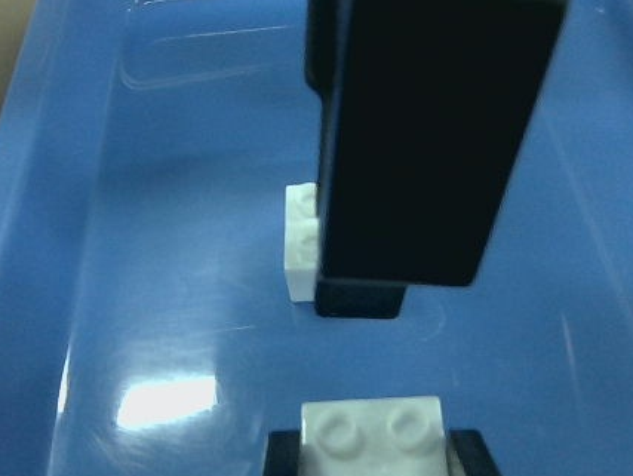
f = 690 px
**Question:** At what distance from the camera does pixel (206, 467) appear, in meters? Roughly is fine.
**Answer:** 0.19

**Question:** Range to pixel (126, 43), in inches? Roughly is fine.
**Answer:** 12

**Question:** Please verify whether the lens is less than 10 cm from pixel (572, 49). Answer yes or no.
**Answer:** no

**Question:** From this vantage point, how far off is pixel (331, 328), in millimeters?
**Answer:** 211

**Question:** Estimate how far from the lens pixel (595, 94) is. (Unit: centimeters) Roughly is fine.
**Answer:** 26

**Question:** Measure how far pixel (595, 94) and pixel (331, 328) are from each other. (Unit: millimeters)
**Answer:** 139

